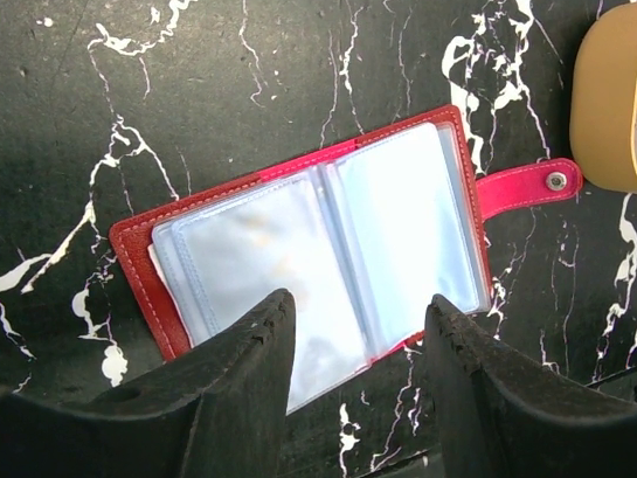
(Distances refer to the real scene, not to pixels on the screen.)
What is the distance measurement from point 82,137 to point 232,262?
65 millimetres

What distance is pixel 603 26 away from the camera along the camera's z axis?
24.5 centimetres

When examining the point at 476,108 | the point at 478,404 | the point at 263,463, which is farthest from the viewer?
the point at 476,108

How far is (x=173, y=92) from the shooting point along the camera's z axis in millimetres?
183

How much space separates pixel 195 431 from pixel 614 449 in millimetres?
48

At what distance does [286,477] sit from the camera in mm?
237

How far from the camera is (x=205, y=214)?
0.609ft

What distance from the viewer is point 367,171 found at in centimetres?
21.1

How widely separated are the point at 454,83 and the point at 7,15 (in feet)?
0.57

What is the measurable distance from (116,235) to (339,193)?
8.4cm

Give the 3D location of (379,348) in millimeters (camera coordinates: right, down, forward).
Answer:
(29, 51, 233)

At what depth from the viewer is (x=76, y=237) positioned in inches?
7.07

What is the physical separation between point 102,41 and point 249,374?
5.18 inches

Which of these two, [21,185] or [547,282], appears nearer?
[21,185]

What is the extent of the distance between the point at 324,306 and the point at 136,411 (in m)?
0.15

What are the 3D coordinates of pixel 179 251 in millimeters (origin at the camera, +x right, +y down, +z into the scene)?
(-49, 5, 185)

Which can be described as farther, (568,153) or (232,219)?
(568,153)

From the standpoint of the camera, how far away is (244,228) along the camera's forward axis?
19.2 cm

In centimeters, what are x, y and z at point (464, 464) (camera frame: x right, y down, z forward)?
(2.6, 4.0, 8.7)

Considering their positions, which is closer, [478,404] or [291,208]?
[478,404]

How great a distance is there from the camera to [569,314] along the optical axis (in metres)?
0.30

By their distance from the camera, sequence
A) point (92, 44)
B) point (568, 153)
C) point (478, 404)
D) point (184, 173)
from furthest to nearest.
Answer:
point (568, 153), point (184, 173), point (92, 44), point (478, 404)

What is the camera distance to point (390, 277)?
0.23 metres
